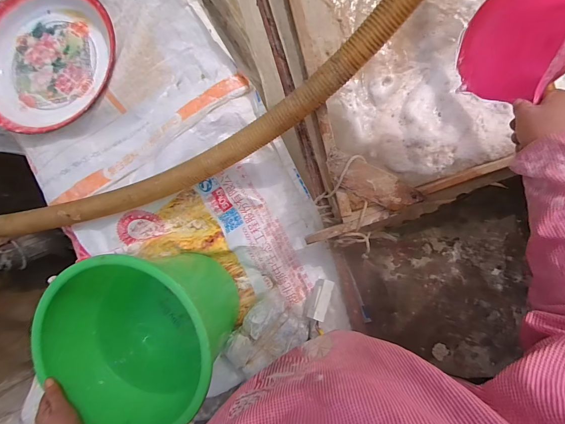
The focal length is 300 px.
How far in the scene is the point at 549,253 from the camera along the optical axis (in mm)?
322

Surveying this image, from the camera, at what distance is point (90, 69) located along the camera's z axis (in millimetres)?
753

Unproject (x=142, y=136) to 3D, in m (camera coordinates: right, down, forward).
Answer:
(-0.341, -0.184, 0.745)

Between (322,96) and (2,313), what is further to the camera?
(2,313)

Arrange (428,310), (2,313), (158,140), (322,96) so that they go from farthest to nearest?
(2,313)
(158,140)
(428,310)
(322,96)

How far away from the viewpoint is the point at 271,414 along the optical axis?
10.61 inches

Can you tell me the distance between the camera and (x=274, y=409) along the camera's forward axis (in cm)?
27.5

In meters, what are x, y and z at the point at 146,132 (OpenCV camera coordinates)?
(-0.329, -0.191, 0.740)

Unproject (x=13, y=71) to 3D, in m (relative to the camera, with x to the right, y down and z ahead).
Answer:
(-0.678, -0.354, 0.789)

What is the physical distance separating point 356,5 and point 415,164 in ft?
1.263

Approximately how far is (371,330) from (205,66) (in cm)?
71.3

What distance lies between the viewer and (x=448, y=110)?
2.193 ft

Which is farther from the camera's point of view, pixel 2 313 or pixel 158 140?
pixel 2 313

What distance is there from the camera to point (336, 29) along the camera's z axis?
683 millimetres

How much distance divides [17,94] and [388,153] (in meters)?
0.921

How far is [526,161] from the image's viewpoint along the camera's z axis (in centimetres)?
34.7

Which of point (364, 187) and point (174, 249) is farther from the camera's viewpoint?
point (174, 249)

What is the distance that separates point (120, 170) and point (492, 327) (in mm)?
920

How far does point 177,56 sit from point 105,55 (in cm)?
19.0

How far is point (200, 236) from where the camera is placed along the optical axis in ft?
2.421

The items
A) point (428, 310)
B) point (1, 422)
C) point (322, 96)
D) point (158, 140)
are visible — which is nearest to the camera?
point (322, 96)

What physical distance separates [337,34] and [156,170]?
520 millimetres

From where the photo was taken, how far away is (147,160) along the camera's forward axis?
2.383 ft
